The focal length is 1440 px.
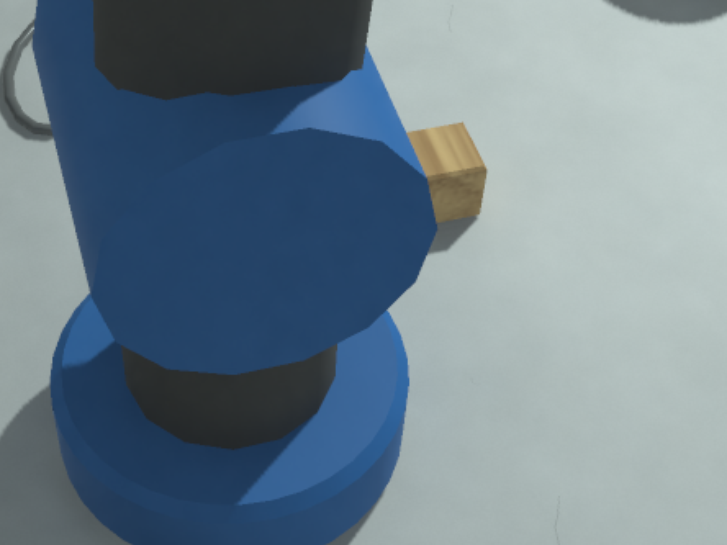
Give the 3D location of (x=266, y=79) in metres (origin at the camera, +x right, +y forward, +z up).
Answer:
(-0.022, 0.328, 0.044)

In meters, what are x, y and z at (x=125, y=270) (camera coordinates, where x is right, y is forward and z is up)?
(-0.056, 0.341, 0.000)

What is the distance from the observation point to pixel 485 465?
0.479 metres

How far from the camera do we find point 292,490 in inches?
16.81

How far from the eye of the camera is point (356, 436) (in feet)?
1.447

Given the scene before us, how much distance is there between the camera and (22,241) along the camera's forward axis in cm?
53.3

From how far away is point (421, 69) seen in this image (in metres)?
0.608

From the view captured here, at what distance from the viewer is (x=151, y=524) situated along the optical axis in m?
0.431

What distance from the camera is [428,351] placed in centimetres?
50.9

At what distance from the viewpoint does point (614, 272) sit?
1.766 ft

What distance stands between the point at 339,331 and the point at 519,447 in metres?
0.125

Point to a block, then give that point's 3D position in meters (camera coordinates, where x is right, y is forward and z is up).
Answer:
(451, 171), at (0.032, 0.531, 0.037)
